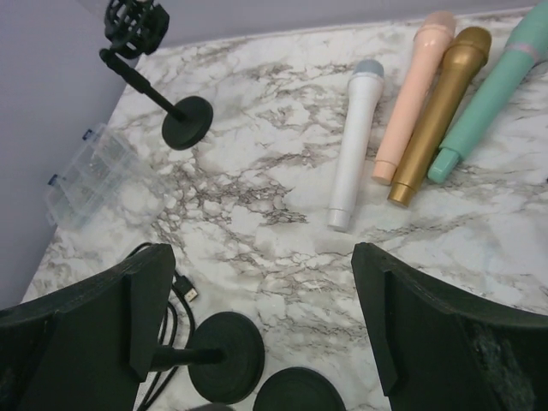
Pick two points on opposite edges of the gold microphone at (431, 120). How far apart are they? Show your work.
Actual size ≈ 23.0 cm
Opposite edges: (389, 199), (481, 28)
Size in pixels = √((481 − 389)² + (199 − 28)²) = 194 px
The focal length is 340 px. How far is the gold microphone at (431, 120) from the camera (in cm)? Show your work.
Distance = focal length × actual size ÷ size in pixels = 340 × 23.0 ÷ 194 = 40.3 cm
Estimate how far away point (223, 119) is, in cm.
59.4
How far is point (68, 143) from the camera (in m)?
0.733
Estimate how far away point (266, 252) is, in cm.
46.2
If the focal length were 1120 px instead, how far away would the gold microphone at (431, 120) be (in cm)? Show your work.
Distance = focal length × actual size ÷ size in pixels = 1120 × 23.0 ÷ 194 = 132.8 cm
